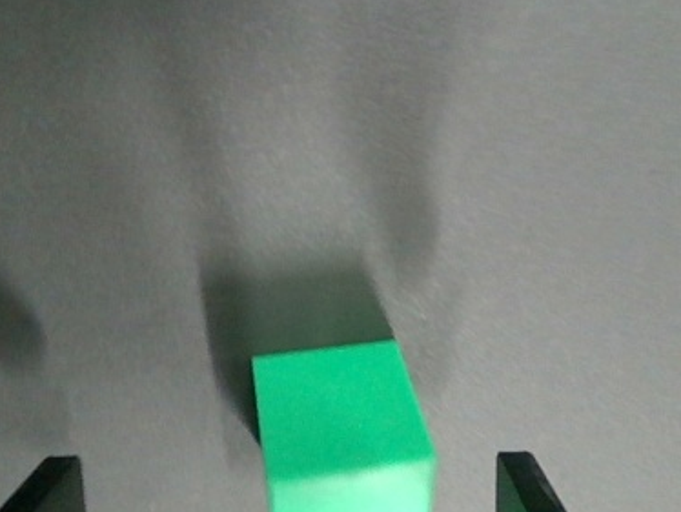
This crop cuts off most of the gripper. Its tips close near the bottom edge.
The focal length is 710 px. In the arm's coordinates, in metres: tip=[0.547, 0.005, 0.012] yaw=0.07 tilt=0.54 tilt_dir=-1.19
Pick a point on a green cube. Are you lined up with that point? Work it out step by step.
Green cube: at (339, 456)
Spot straight below the gripper: (292, 500)
Gap right in the picture ≈ 0.010 m
Gap up in the picture ≈ 0.026 m
Picture right, in the arm's axes = (cos(yaw), sin(yaw)) = (cos(0.07), sin(0.07)) = (0.998, 0.070)
Picture up, in the arm's axes = (-sin(yaw), cos(yaw)) = (-0.070, 0.998)
Move = gap right × picture right + gap up × picture up = 0.010 × (0.998, 0.070) + 0.026 × (-0.070, 0.998) = (0.008, 0.027) m
Target = tip + move = (0.547, 0.005) + (0.008, 0.027) = (0.555, 0.032) m
Length of the move = √(0.008² + 0.027²) = 0.028 m
Lined up (within 0.02 m)? 0.028 ≥ 0.02, so no
